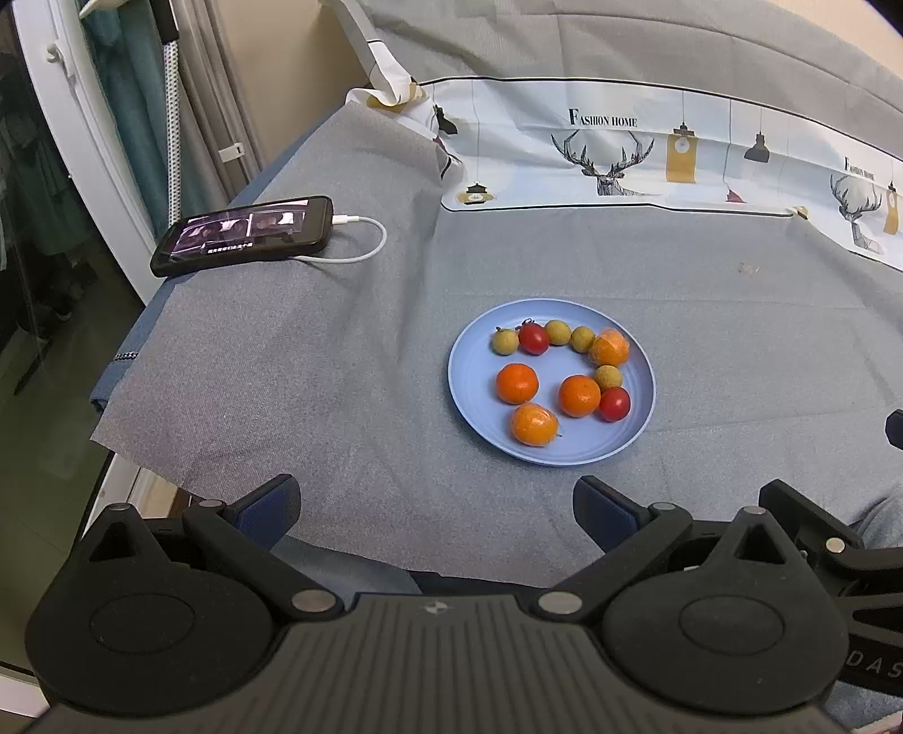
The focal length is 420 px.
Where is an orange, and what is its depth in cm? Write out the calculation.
Location: (534, 425)
Edges: (512, 414), (554, 438)
Apparent size = sqrt((554 - 512)**2 + (438 - 414)**2) = 48 px
Real size ~ 4.1 cm
Depth = focal length * real size / apparent size = 420 * 4.1 / 48 = 35.9 cm
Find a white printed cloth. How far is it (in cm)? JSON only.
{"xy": [649, 164], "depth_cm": 62.2}
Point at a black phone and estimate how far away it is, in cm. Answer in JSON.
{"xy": [243, 235], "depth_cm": 30.9}
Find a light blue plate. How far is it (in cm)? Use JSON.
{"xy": [632, 418], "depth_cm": 35.5}
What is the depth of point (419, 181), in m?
0.48
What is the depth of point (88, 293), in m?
0.77
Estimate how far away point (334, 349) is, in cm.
31.0
